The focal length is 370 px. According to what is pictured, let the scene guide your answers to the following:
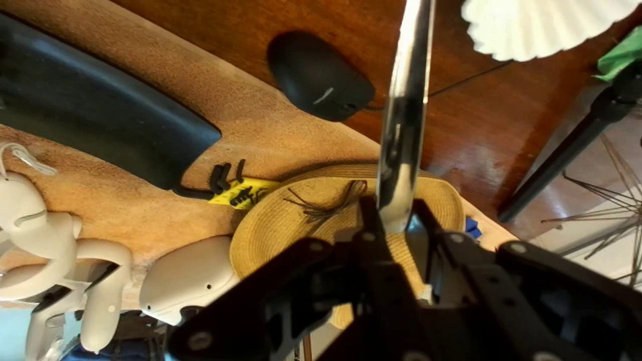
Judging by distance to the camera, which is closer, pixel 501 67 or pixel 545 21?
pixel 545 21

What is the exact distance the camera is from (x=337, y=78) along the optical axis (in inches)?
11.95

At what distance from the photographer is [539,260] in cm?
11.3

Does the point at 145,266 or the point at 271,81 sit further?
the point at 145,266

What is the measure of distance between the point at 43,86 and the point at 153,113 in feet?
0.253

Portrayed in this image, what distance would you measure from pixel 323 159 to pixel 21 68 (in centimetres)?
27.3

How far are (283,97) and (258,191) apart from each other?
0.130 m

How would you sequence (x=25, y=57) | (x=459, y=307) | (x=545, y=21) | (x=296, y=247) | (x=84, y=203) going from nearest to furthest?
(x=459, y=307) → (x=296, y=247) → (x=25, y=57) → (x=545, y=21) → (x=84, y=203)

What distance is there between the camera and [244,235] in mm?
461

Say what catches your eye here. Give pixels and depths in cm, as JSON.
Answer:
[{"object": "spoon handle", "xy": [407, 110], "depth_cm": 15.4}]

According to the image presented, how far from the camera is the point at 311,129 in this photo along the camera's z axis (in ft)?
1.248

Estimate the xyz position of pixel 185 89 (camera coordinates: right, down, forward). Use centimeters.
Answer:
(-11.7, -7.8, 31.2)

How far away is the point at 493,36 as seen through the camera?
0.931ft

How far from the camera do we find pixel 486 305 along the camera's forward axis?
8.8 cm

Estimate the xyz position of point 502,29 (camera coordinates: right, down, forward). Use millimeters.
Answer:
(137, -117, 283)

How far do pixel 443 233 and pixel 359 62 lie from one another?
235mm

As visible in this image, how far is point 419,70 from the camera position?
0.490ft

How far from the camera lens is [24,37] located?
0.241m
